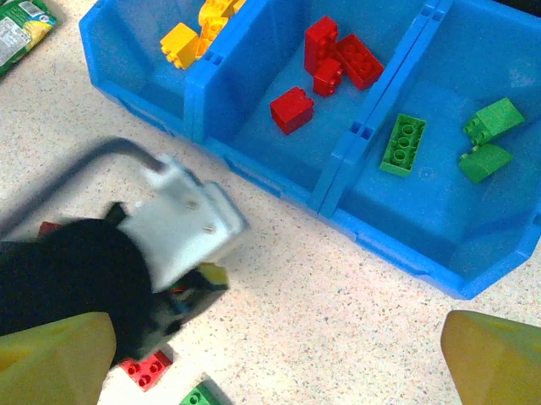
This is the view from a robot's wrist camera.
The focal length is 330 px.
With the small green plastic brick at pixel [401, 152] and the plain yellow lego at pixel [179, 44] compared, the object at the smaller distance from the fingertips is the small green plastic brick.
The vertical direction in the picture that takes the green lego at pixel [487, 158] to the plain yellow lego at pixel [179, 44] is up.
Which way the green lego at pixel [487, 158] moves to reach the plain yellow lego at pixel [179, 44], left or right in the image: left.
